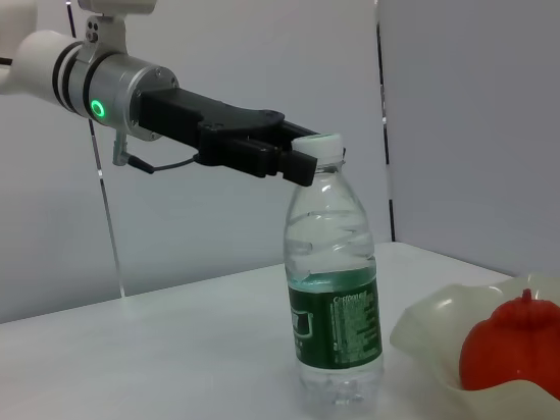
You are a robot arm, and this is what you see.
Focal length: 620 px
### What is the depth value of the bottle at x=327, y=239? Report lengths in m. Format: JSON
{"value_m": 0.419}

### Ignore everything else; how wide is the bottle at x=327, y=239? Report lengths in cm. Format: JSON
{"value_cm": 6.0}

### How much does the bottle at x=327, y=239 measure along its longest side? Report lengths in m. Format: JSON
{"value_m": 0.202}

